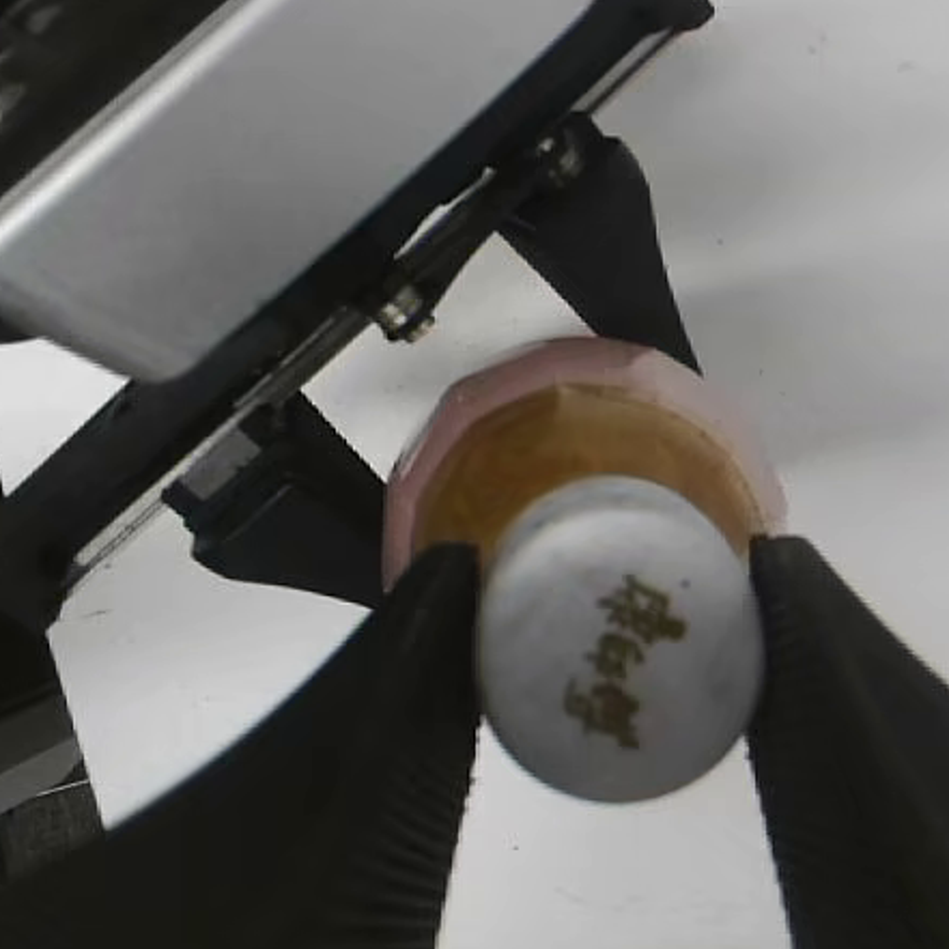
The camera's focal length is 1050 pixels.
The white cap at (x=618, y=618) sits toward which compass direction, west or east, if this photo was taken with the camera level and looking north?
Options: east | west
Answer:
east
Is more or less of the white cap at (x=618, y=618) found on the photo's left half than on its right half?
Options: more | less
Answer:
less
